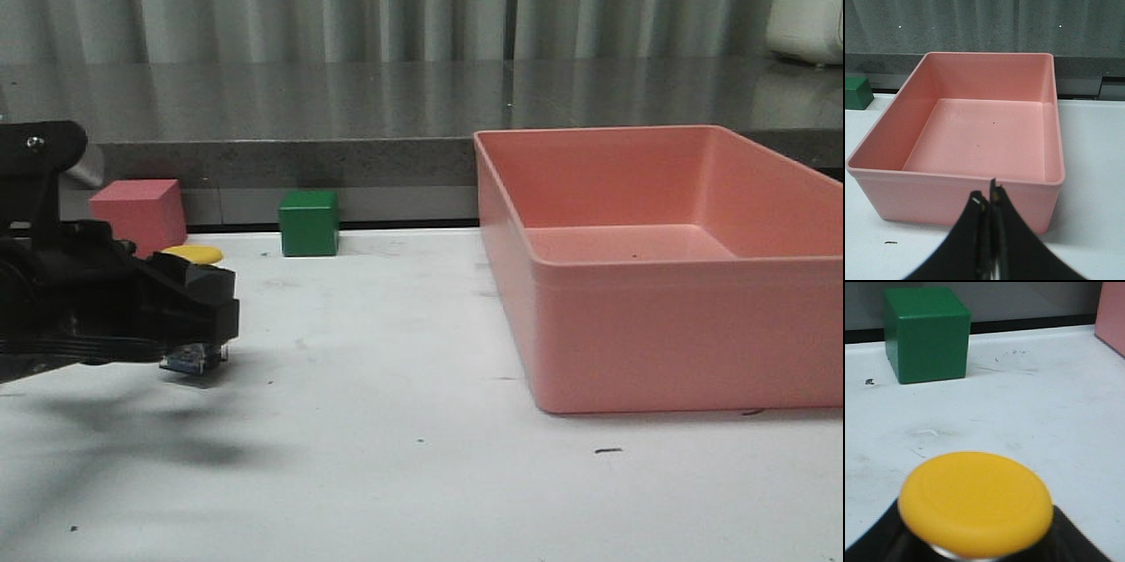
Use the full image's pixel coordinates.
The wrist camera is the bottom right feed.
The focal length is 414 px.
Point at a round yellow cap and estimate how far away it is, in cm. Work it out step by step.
Location: (974, 502)
Opposite edges: (898, 505), (1052, 505)
Apparent size = 1052 - 898 = 154 px
Actual size ~ 3.9 cm
Distance from the camera = focal length * actual size / apparent size = 414 * 3.9 / 154 = 10.5 cm
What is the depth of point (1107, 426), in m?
0.271
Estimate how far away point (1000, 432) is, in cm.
25.5
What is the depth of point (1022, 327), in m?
0.384
